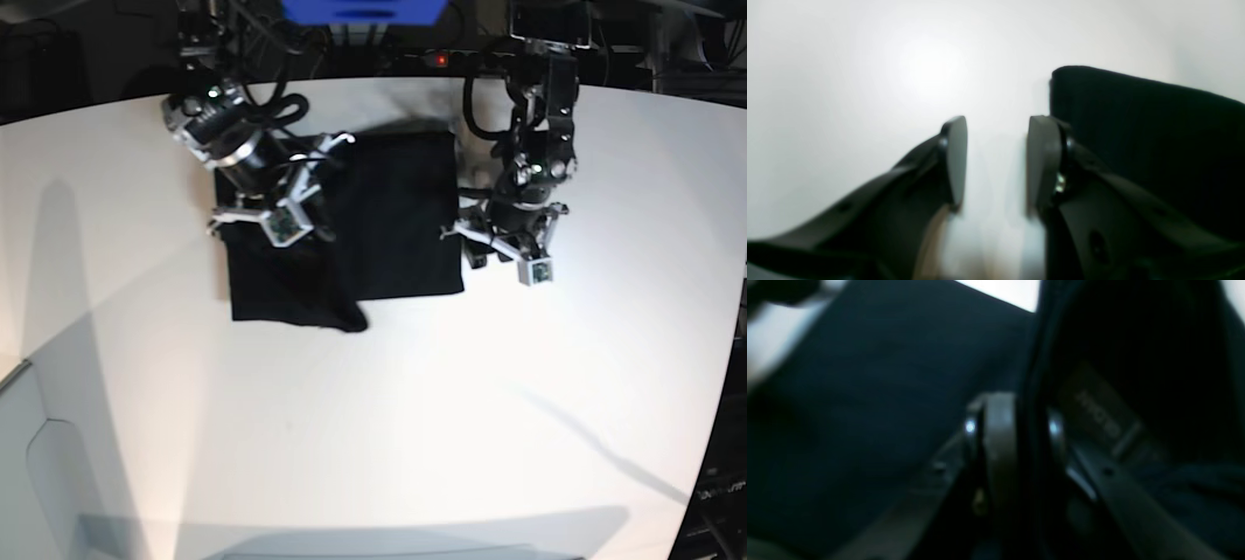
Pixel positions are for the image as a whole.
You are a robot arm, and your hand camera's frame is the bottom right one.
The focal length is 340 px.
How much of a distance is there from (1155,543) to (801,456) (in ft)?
0.642

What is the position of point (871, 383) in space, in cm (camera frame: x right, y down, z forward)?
(-7.4, -2.1, 21.3)

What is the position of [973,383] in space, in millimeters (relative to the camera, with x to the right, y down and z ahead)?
(-13, -22, 210)

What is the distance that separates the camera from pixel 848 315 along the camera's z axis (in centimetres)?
23.8

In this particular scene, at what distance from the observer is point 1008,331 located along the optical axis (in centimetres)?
22.0

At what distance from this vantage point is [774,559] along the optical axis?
18.3cm

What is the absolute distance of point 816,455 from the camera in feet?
0.647

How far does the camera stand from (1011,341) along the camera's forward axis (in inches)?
8.50

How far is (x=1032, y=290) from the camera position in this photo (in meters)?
0.247

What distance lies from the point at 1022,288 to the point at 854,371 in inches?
4.97

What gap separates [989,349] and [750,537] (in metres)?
0.166

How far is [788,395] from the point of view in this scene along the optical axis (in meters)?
0.215

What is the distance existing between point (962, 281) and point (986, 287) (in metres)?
0.018

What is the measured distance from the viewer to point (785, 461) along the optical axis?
0.198 m
